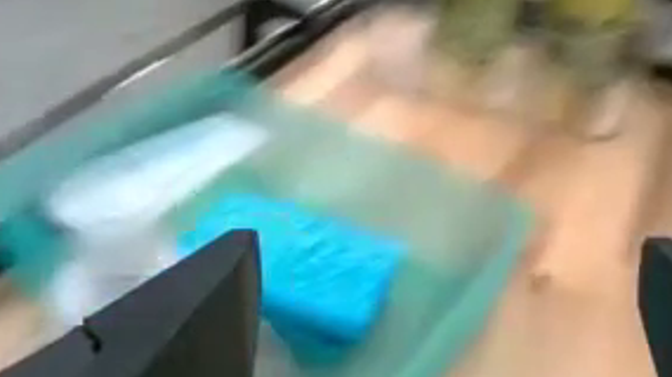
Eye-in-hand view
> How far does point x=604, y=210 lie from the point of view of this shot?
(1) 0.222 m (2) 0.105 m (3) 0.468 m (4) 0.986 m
3
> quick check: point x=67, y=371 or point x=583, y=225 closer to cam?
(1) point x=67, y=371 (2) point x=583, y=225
1
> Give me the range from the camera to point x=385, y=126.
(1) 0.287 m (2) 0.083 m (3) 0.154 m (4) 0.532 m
4
